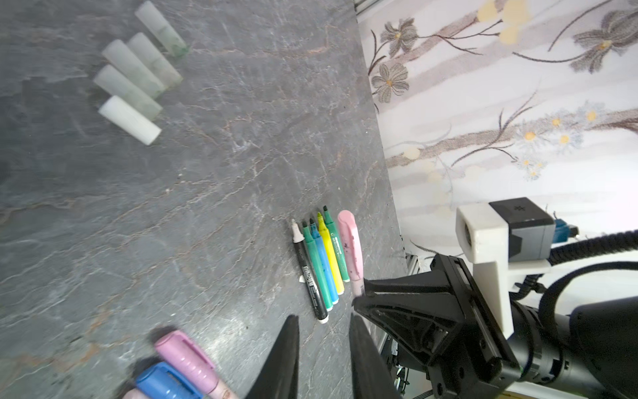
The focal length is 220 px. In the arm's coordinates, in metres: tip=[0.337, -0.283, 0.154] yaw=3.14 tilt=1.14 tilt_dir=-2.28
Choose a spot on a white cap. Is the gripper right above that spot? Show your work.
White cap: at (130, 119)
Spot straight below the gripper: (173, 301)
Offset right in the image ≈ -0.054 m
Offset up in the image ≈ 0.114 m
Image right, in the arm's axes = (cos(yaw), sin(yaw)) = (cos(3.14), sin(3.14)) = (-1.000, 0.002)
Image up, in the arm's axes = (-sin(yaw), cos(yaw)) = (-0.002, -1.000)
Move = offset right · image right + offset up · image up = -0.054 · (-1.000, 0.002) + 0.114 · (-0.002, -1.000) = (0.054, -0.114) m
Goal = tip + move = (0.337, -0.283) + (0.054, -0.114) = (0.391, -0.397) m
Length of the move = √(0.054² + (-0.114)²) = 0.126 m
Lined up (within 0.02 m)? 0.126 ≥ 0.02, so no
